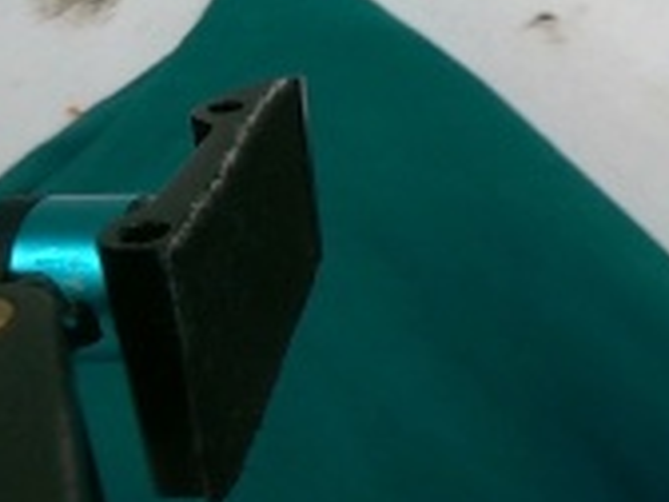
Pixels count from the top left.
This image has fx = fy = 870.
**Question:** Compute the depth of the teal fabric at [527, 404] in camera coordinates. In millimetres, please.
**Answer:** ~167 millimetres

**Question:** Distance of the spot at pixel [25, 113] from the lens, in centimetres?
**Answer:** ~27.9 centimetres

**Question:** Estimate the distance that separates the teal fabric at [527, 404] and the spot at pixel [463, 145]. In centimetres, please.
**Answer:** ~6.3 centimetres

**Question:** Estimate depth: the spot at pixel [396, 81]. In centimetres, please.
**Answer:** ~21.5 centimetres

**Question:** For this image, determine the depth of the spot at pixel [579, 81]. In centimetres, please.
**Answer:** ~21.8 centimetres

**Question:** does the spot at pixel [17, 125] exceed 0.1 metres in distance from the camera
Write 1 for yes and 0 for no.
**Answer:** 1

